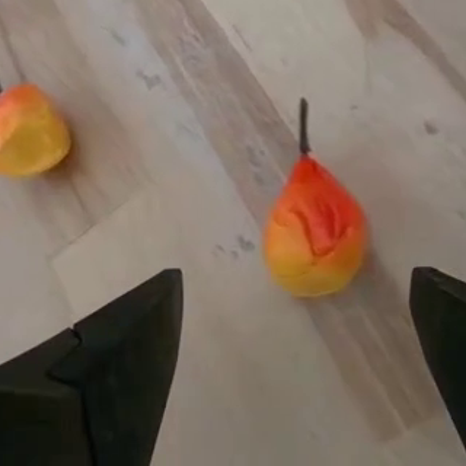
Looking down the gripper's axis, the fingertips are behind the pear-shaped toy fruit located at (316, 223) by 0.9 centimeters.
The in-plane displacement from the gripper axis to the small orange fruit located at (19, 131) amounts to 8.4 centimeters left and 2.6 centimeters up.
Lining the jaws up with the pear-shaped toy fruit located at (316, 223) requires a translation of 0.5 centimeters right and 1.2 centimeters up.
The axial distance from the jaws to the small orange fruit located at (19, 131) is 5.2 centimeters.
